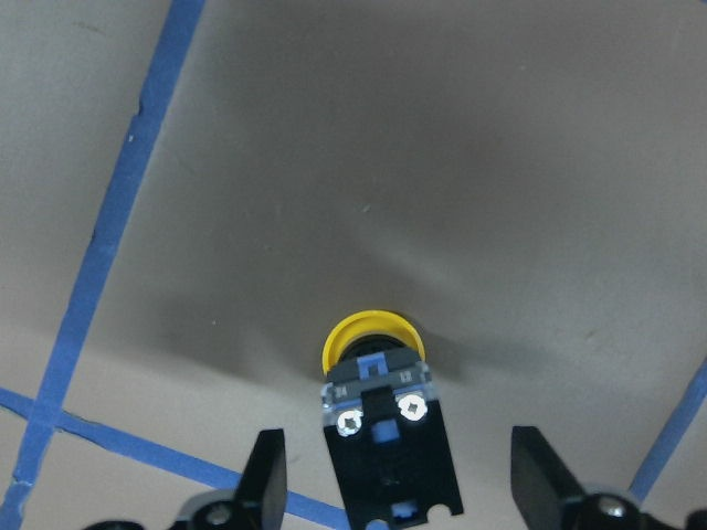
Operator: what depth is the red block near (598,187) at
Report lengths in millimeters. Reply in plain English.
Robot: There isn't a red block in this view.
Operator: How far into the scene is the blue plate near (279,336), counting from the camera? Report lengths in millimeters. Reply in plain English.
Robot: I can't tell, because I don't see any blue plate.
